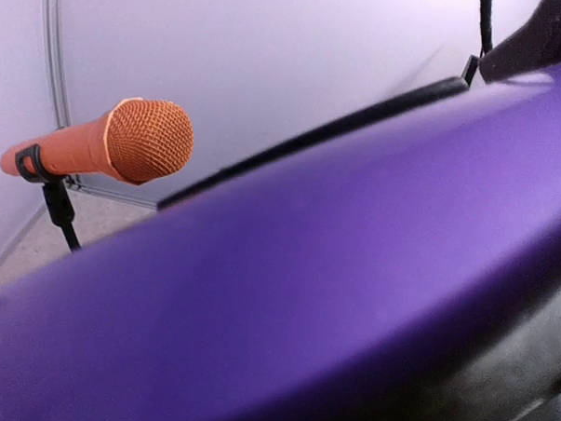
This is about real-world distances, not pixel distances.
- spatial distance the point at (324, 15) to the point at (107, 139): 47.1 cm.
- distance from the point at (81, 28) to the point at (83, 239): 43.1 cm.
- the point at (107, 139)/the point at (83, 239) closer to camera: The point at (107, 139).
